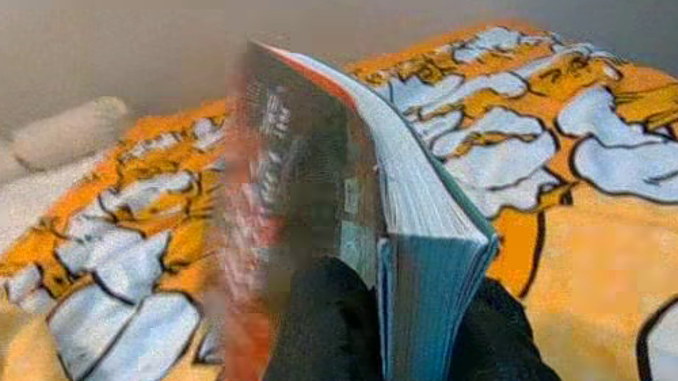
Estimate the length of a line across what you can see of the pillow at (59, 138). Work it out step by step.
True span ≈ 26.7 cm
Endpoints: (16, 154), (128, 114)
Span in pixels = sqrt((128 - 16)^2 + (154 - 114)^2) = 119 px
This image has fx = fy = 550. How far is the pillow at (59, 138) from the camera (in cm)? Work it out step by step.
Depth = focal length * true span / span in pixels = 550 * 26.7 / 119 = 123.4 cm
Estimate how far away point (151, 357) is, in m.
0.433
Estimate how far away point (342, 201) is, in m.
0.128
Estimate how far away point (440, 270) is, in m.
0.066
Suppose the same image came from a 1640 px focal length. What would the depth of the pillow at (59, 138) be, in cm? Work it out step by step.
Depth = focal length * true span / span in pixels = 1640 * 26.7 / 119 = 368.0 cm
